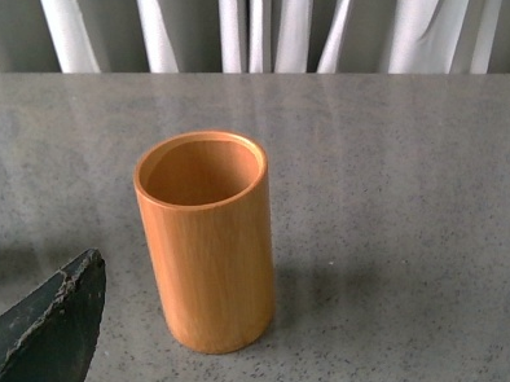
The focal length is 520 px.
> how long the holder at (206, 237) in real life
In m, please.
I make the holder at (206, 237) about 0.148 metres.
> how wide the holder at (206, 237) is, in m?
About 0.075 metres across.
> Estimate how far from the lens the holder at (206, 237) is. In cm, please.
About 28.9 centimetres.
